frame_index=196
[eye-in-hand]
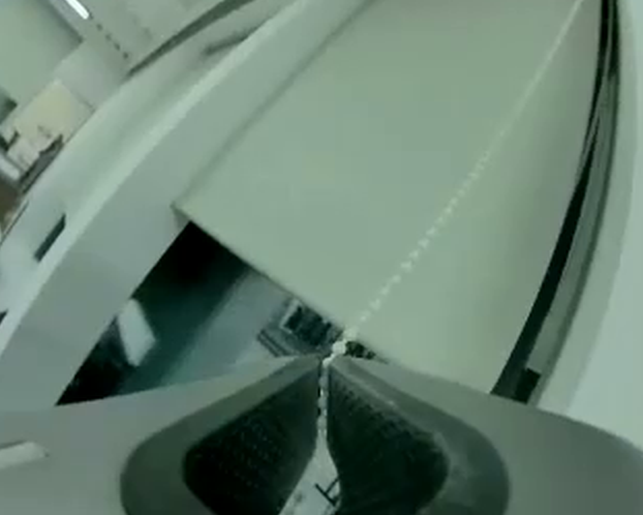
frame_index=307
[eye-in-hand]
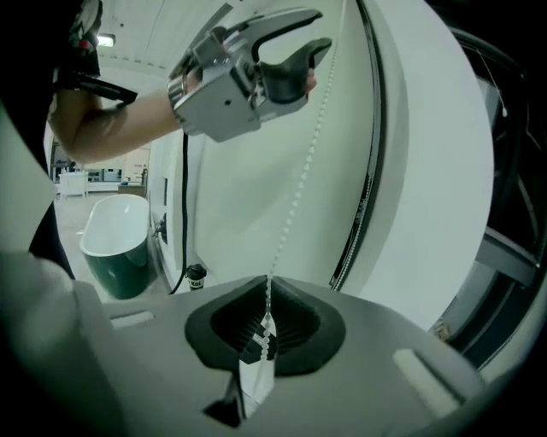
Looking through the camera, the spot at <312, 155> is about 0.25 meters away.
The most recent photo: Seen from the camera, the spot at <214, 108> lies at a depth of 0.09 meters.
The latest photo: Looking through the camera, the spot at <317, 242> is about 0.26 meters away.
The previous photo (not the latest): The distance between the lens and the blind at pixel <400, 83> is 0.48 meters.
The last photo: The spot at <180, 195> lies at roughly 0.55 meters from the camera.
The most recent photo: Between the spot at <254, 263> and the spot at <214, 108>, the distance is 0.36 meters.
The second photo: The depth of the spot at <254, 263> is 0.36 meters.
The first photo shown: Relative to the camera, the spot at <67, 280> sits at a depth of 0.57 meters.
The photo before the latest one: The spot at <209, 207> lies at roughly 0.57 meters from the camera.
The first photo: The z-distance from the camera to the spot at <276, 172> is 0.52 meters.
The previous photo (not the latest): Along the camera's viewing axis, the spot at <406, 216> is 0.34 meters out.
